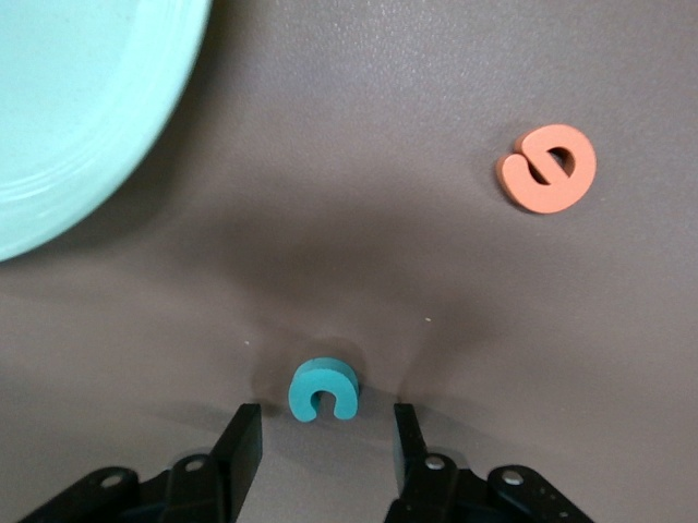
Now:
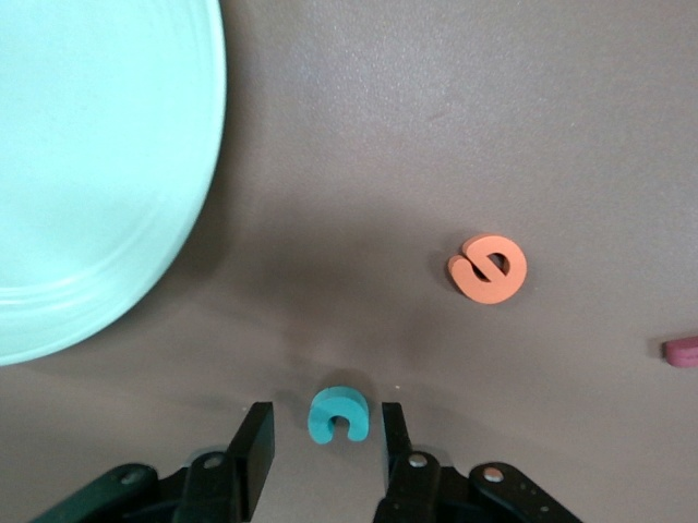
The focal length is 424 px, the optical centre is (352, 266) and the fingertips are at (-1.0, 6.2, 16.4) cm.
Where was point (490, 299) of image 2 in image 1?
[548, 207]
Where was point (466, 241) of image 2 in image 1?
[521, 134]
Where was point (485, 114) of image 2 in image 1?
out of view
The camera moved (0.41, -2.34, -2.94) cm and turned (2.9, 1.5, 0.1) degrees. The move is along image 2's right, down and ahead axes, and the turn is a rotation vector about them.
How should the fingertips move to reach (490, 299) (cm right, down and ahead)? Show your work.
Same point in image 1: (548, 207)
Lens distortion: small
Without the rotation = (548, 207) rotated by (-2.9, -1.5, -0.1) degrees = (534, 229)
Parallax in y = 229 − 299 = -70 px
Pixels from centre = 229 − 266 = -37 px
Depth = (focal length × move down − pixels from centre × move ahead) ÷ parallax = (424 × (-2.34) − (-37) × (-2.94)) ÷ (-70) = (-992.16 − 108.78) ÷ (-70) = -1100.94 ÷ (-70) = 15.7 cm
Right of the camera = (x − centre x) × depth ÷ focal length = (490 − 352) × 15.7 ÷ 424 = 5.1 cm
Down from the camera = (y − centre y) × depth ÷ focal length = (299 − 266) × 15.7 ÷ 424 = 1.2 cm
From the fingertips = (right, down, depth) − fingertips = (5.1, 1.2, 15.7) − (-1.0, 6.2, 16.4) = (6.1, -5.0, -0.7) cm
Between the fingers? no
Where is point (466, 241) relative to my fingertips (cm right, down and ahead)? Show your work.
Same point in image 1: (521, 134)
Lens distortion: small
Without the rotation = (521, 134) rotated by (-2.9, -1.5, -0.1) degrees = (506, 158)
Parallax in y = 158 − 241 = -83 px
Pixels from centre = 158 − 266 = -108 px
Depth = (focal length × move down − pixels from centre × move ahead) ÷ parallax = (424 × (-2.34) − (-108) × (-2.94)) ÷ (-83) = (-992.16 − 317.52) ÷ (-83) = -1309.68 ÷ (-83) = 15.8 cm
Right of the camera = (x − centre x) × depth ÷ focal length = (466 − 352) × 15.8 ÷ 424 = 4.2 cm
Down from the camera = (y − centre y) × depth ÷ focal length = (241 − 266) × 15.8 ÷ 424 = -0.9 cm
From the fingertips = (right, down, depth) − fingertips = (4.2, -0.9, 15.8) − (-1.0, 6.2, 16.4) = (5.2, -7.1, -0.6) cm
Between the fingers? no
